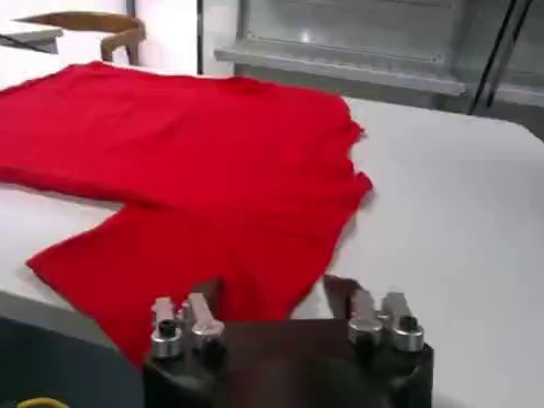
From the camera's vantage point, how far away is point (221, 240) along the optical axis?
0.864 ft

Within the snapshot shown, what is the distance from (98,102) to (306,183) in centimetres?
31.5

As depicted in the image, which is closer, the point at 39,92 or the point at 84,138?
the point at 84,138

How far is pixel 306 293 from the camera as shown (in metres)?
0.235

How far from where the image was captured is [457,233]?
31.8 cm

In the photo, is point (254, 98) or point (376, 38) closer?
point (254, 98)

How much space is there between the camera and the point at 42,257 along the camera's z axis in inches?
8.85

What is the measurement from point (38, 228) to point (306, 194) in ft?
0.706

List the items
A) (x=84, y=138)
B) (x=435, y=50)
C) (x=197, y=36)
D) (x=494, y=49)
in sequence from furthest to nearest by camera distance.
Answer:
(x=435, y=50) → (x=197, y=36) → (x=494, y=49) → (x=84, y=138)

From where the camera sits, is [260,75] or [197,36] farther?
[260,75]

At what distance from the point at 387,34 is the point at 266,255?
1563mm

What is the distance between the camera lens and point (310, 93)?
633 millimetres

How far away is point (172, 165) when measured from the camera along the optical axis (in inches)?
13.96

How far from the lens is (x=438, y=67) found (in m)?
1.491

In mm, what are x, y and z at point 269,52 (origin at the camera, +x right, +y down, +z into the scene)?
(-9, -571, 1397)

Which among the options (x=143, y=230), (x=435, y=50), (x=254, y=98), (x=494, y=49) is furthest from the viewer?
(x=435, y=50)

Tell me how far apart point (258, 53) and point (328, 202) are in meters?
1.185

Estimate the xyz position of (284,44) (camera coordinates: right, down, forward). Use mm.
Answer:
(50, -657, 1527)

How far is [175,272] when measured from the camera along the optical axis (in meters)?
0.231

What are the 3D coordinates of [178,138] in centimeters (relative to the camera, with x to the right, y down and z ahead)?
(-10.5, -7.4, 41.3)

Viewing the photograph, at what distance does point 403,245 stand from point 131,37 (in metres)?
1.703

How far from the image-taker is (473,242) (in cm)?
30.9

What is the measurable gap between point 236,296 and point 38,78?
1.658 feet
